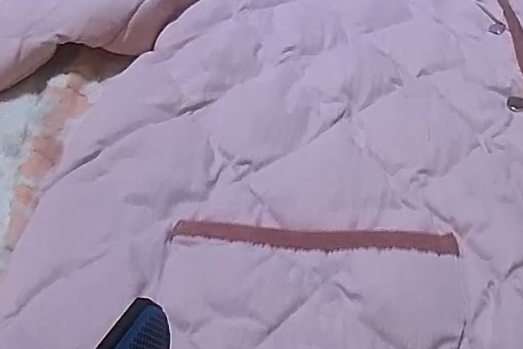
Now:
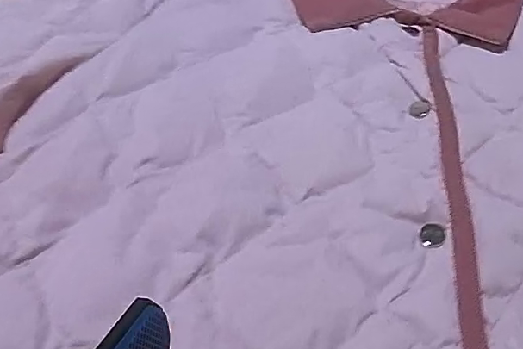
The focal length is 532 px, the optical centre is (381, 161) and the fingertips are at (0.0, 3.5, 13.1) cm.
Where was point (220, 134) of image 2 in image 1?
[344, 36]
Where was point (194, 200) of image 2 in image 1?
[332, 71]
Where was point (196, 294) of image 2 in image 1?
[342, 130]
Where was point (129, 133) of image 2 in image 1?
[272, 31]
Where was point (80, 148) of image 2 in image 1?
[234, 36]
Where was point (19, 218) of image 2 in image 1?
[183, 82]
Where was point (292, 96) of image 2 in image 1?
[395, 16]
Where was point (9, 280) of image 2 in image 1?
[176, 123]
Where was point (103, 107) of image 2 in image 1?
[247, 15]
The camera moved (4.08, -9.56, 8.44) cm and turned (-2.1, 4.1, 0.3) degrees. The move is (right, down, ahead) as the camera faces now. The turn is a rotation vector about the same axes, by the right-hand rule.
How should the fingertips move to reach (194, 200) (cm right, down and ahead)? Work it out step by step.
Same point in image 1: (332, 71)
Lens distortion: small
Corrected for the turn = (332, 71) rotated by (2.1, -4.1, -0.3) degrees = (292, 50)
Parallax in y = 50 - 200 = -150 px
Pixels from centre = 50 - 161 = -111 px
Depth = (focal length · move down - pixels from centre · move ahead) / parallax = (532 · (-9.56) - (-111) · 8.44) / (-150) = (-5085.92 - (-936.84)) / (-150) = -4149.08 / (-150) = 27.7 cm
Right of the camera ≈ -10.2 cm
Down from the camera ≈ 2.1 cm
From the fingertips = (right, down, depth) - fingertips = (-10.2, 2.1, 27.7) - (0.0, 3.5, 13.1) = (-10.2, -1.4, 14.6) cm
Between the fingers? no
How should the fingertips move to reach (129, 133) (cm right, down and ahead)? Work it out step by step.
Same point in image 1: (272, 31)
Lens distortion: large, but it has little effect on this depth
Corrected for the turn = (272, 31) rotated by (2.1, -4.1, -0.3) degrees = (230, 8)
Parallax in y = 8 - 133 = -125 px
Pixels from centre = 8 - 161 = -153 px
Depth = (focal length · move down - pixels from centre · move ahead) / parallax = (532 · (-9.56) - (-153) · 8.44) / (-125) = (-5085.92 - (-1291.32)) / (-125) = -3794.6 / (-125) = 30.4 cm
Right of the camera ≈ -15.7 cm
Down from the camera ≈ -1.7 cm
From the fingertips = (right, down, depth) - fingertips = (-15.7, -1.7, 30.4) - (0.0, 3.5, 13.1) = (-15.7, -5.2, 17.3) cm
Between the fingers? no
